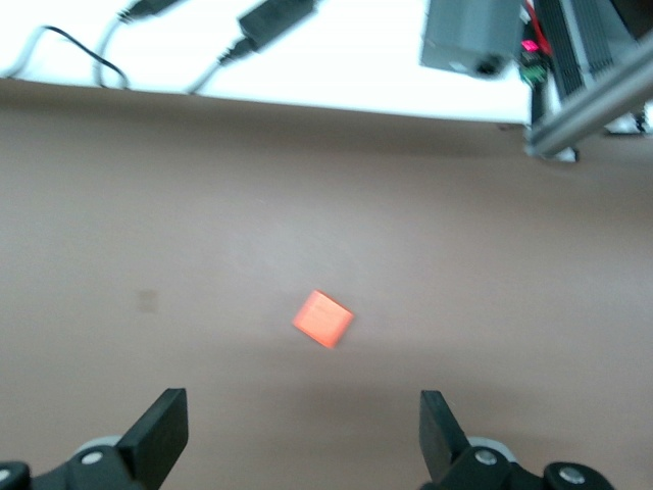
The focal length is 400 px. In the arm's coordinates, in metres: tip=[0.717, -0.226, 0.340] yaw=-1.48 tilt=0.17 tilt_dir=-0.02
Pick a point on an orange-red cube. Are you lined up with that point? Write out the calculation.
Orange-red cube: pixel (320, 319)
Spot straight below the gripper: (317, 323)
Offset right in the image ~ 0.004 m
Offset up in the image ~ 0.005 m
Image right, in the arm's axes = (cos(yaw), sin(yaw)) = (cos(-1.48), sin(-1.48)) = (0.091, -0.996)
Image up, in the arm's axes = (-sin(yaw), cos(yaw)) = (0.996, 0.091)
Move = offset right * image right + offset up * image up = 0.004 * (0.091, -0.996) + 0.005 * (0.996, 0.091) = (0.005, -0.004) m
New position = tip + move = (0.717, -0.226) + (0.005, -0.004) = (0.722, -0.230) m
Distance to move = sqrt(0.005**2 + (-0.004)**2) = 0.006 m
Lined up (within 0.02 m)? 0.006 < 0.02, so yes
